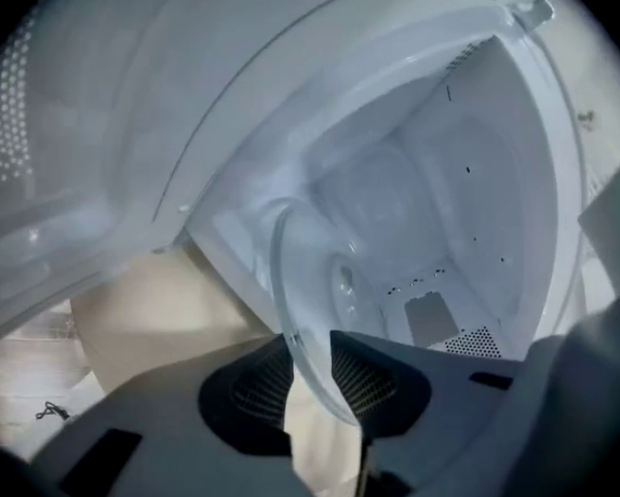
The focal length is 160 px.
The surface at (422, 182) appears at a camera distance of 241 mm.
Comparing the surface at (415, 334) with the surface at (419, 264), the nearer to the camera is the surface at (415, 334).
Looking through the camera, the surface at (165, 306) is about 89 mm away.
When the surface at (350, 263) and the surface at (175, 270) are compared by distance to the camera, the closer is the surface at (175, 270).
